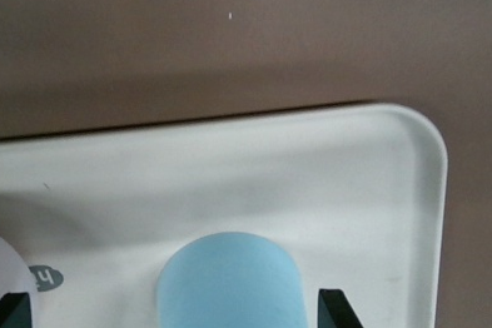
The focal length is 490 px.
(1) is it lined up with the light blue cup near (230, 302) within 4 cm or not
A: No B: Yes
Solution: B
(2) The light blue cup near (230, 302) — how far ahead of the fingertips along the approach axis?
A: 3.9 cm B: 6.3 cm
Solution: A
